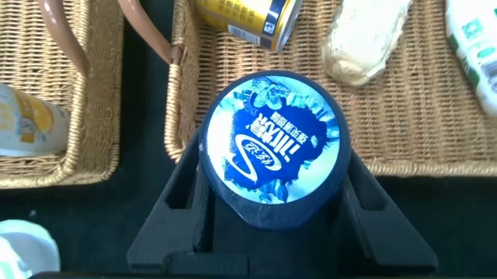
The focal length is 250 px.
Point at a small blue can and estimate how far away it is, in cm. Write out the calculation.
Location: (275, 146)
Edges: (218, 195), (331, 98)
Span in the image = √((331 - 218)² + (195 - 98)²) = 149 px
True span ≈ 4.7 cm
Distance = focal length × true span / span in the image = 250 × 4.7 / 149 = 7.9 cm
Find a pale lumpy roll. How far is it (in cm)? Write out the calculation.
Location: (359, 43)
Edges: (332, 22), (394, 48)
Span in the image = √((394 - 332)² + (48 - 22)²) = 67 px
True span ≈ 5.8 cm
Distance = focal length × true span / span in the image = 250 × 5.8 / 67 = 21.6 cm
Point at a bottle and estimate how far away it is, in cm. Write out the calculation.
Location: (33, 119)
Edges: (34, 97), (34, 155)
Span in the image = 155 - 97 = 58 px
True span ≈ 5.0 cm
Distance = focal length × true span / span in the image = 250 × 5.0 / 58 = 21.6 cm
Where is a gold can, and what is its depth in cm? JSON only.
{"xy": [258, 20], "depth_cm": 21.3}
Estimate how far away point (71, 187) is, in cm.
25.8
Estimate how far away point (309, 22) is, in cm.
26.5
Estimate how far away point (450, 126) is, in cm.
24.6
